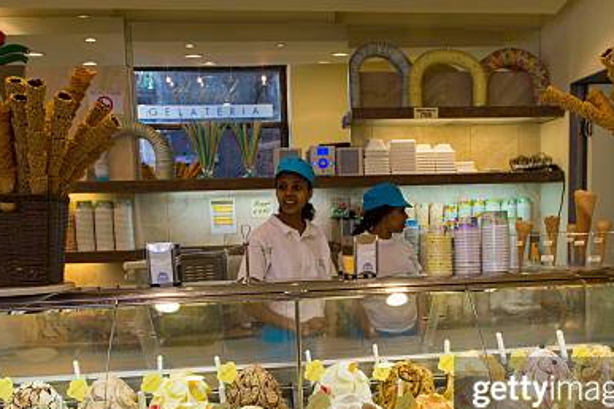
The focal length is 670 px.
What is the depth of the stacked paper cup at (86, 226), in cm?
485.2
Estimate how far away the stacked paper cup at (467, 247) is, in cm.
224.4
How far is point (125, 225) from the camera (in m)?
4.992
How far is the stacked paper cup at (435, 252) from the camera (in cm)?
228.5
